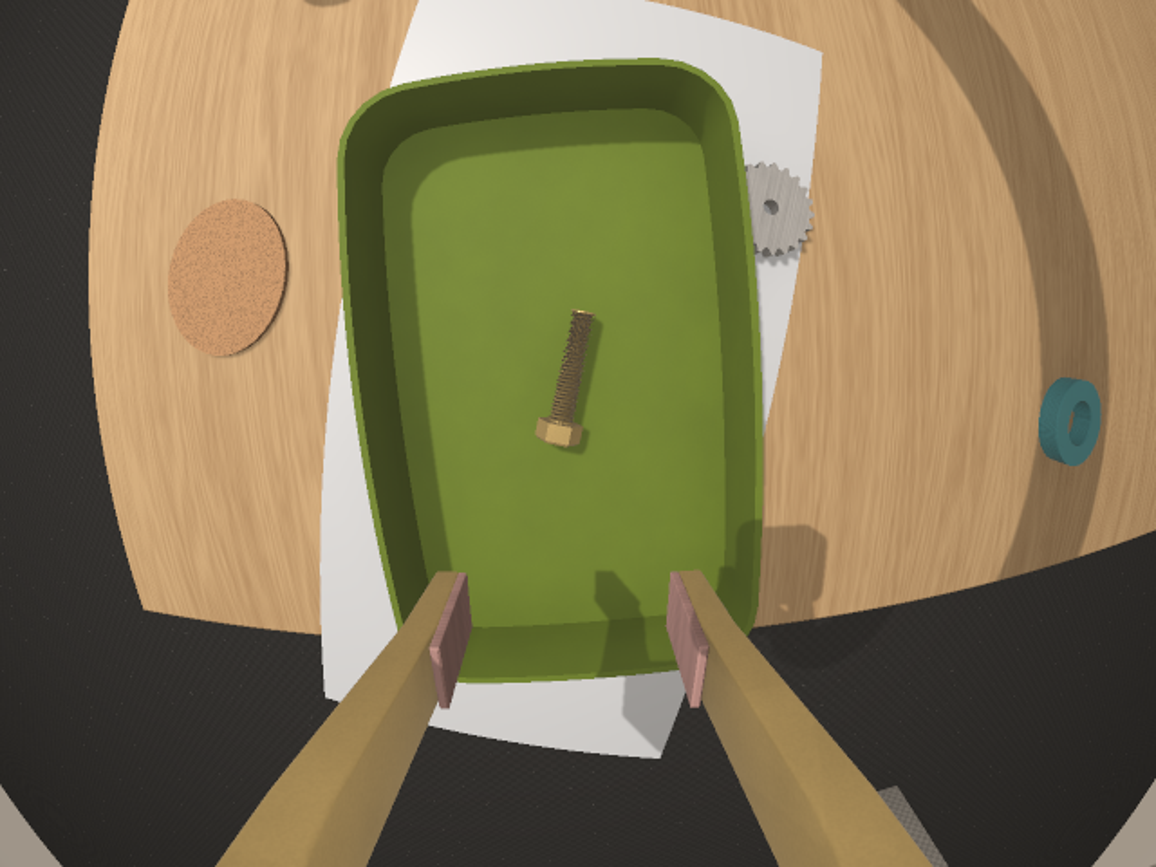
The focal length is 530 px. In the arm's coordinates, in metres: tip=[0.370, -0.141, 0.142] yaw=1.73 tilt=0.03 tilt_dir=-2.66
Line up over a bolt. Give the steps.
Bolt: pixel (568, 387)
Going straight down, the gripper lands at: (570, 478)
Gap right in the image ≈ -0.001 m
Gap up in the image ≈ 0.047 m
Image right, in the arm's axes = (cos(yaw), sin(yaw)) = (cos(1.73), sin(1.73)) = (-0.159, 0.987)
Image up, in the arm's axes = (-sin(yaw), cos(yaw)) = (-0.987, -0.159)
Move = gap right × image right + gap up × image up = -0.001 × (-0.159, 0.987) + 0.047 × (-0.987, -0.159) = (-0.046, -0.008) m
Goal = tip + move = (0.370, -0.141) + (-0.046, -0.008) = (0.324, -0.149) m
Distance to move = √((-0.046)² + (-0.008)²) = 0.047 m
Lined up before the move (within 0.02 m)? 0.047 ≥ 0.02, so no
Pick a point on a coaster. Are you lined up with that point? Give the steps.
Coaster: pixel (228, 277)
Going straight down, the gripper lands at: (570, 478)
Gap right in the image ≈ -0.192 m
Gap up in the image ≈ 0.111 m
Image right, in the arm's axes = (cos(yaw), sin(yaw)) = (cos(1.73), sin(1.73)) = (-0.159, 0.987)
Image up, in the arm's axes = (-sin(yaw), cos(yaw)) = (-0.987, -0.159)
Move = gap right × image right + gap up × image up = -0.192 × (-0.159, 0.987) + 0.111 × (-0.987, -0.159) = (-0.079, -0.207) m
Goal = tip + move = (0.370, -0.141) + (-0.079, -0.207) = (0.291, -0.348) m
Distance to move = √((-0.079)² + (-0.207)²) = 0.222 m
Lined up (within 0.02 m)? 0.222 ≥ 0.02, so no
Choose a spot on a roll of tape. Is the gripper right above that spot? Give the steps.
Roll of tape: pixel (1081, 425)
Going straight down, the gripper lands at: (570, 478)
Gap right in the image ≈ 0.366 m
Gap up in the image ≈ 0.030 m
Image right, in the arm's axes = (cos(yaw), sin(yaw)) = (cos(1.73), sin(1.73)) = (-0.159, 0.987)
Image up, in the arm's axes = (-sin(yaw), cos(yaw)) = (-0.987, -0.159)
Move = gap right × image right + gap up × image up = 0.366 × (-0.159, 0.987) + 0.030 × (-0.987, -0.159) = (-0.088, 0.356) m
Goal = tip + move = (0.370, -0.141) + (-0.088, 0.356) = (0.282, 0.215) m
Distance to move = √((-0.088)² + 0.356²) = 0.367 m
Lined up (within 0.02 m)? 0.367 ≥ 0.02, so no
